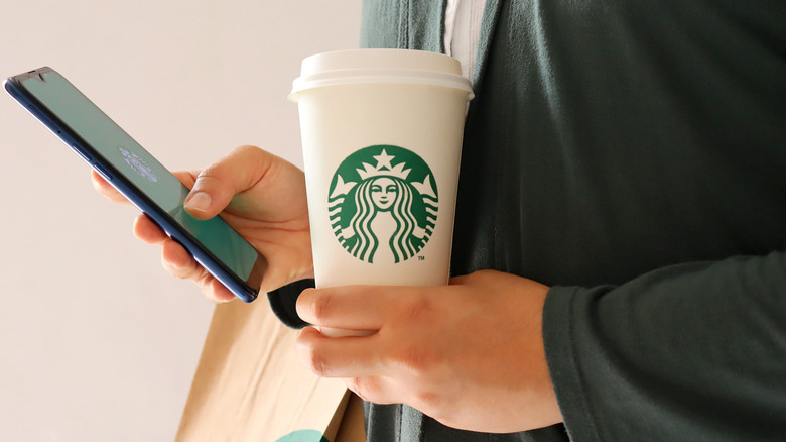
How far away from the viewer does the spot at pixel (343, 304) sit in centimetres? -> 34.7 cm
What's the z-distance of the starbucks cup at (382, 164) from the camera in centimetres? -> 36.4 cm
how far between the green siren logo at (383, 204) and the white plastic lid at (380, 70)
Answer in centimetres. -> 6.3 cm
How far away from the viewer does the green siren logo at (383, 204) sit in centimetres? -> 36.3 cm
